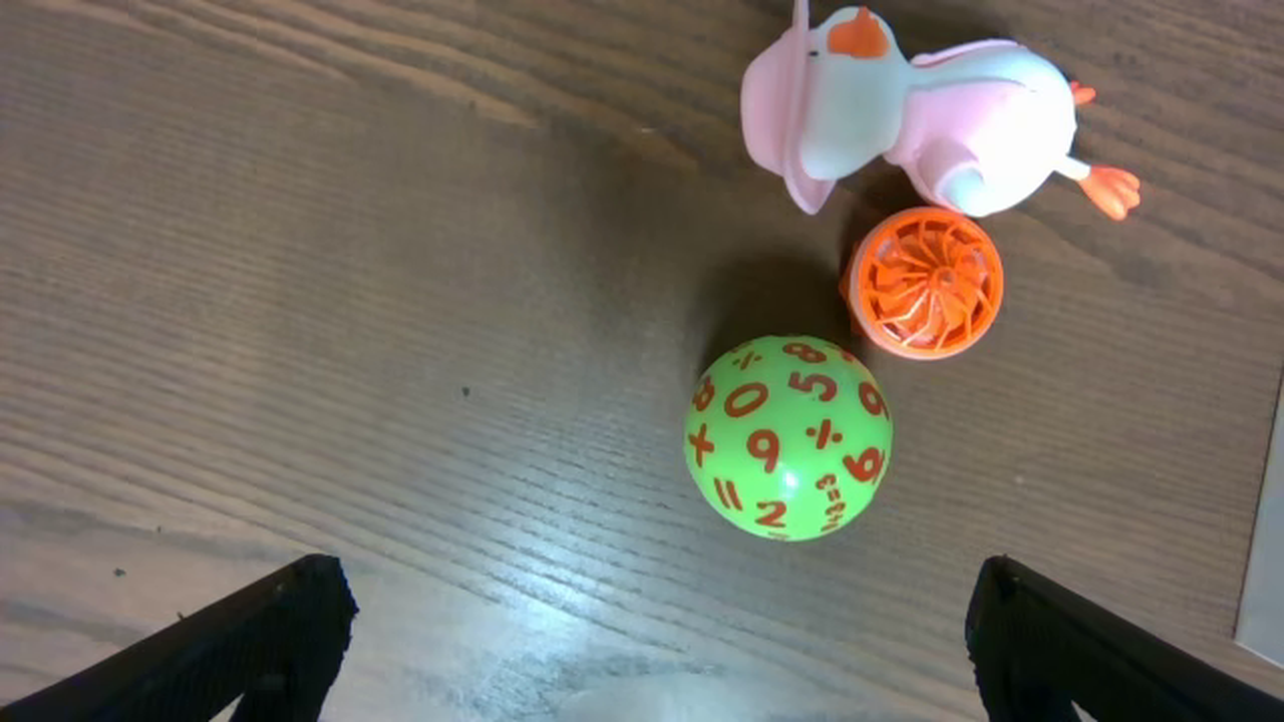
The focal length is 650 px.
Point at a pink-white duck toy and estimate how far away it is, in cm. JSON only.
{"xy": [913, 121], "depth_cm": 20.2}
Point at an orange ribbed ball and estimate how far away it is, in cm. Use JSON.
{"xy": [923, 281], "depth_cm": 21.8}
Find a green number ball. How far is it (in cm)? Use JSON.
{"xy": [789, 440], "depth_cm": 18.2}
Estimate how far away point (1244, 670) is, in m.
0.25
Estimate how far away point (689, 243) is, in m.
0.24
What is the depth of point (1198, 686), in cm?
6.0
